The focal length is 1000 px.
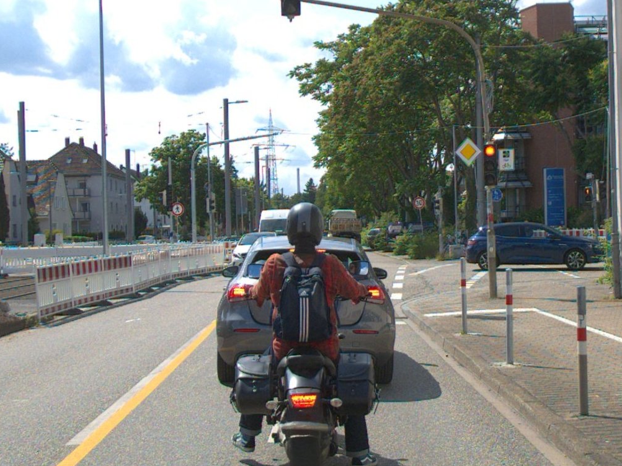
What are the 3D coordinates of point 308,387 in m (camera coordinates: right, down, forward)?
(-0.01, 0.81, 5.55)

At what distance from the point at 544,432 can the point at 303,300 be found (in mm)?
2718

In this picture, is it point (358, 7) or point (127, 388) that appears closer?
point (127, 388)

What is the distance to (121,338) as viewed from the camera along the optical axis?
15.1 metres

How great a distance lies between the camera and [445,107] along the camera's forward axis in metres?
59.6

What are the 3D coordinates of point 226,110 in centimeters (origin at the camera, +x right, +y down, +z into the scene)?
(-477, -665, 5719)

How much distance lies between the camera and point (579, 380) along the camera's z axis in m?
9.21

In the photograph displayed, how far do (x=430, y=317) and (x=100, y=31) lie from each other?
1650 centimetres

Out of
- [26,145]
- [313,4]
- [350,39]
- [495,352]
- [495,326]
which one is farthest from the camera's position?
[350,39]

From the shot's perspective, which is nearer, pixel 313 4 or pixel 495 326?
pixel 495 326

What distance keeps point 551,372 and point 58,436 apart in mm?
4831

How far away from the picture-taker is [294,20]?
65.0 ft

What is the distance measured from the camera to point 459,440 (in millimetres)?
7381

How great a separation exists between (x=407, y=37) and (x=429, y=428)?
43693 millimetres

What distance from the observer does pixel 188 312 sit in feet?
64.7

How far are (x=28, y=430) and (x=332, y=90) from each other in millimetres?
60349

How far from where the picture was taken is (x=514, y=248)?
3082 centimetres

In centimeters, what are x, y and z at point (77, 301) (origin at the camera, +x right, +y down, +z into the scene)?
(-489, 137, 2130)

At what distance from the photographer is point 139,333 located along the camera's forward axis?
52.4 ft

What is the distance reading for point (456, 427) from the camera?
7744mm

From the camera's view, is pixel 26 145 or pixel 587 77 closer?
pixel 587 77

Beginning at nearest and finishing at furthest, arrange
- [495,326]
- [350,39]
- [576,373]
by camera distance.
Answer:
1. [576,373]
2. [495,326]
3. [350,39]

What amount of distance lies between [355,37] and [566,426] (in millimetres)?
65756
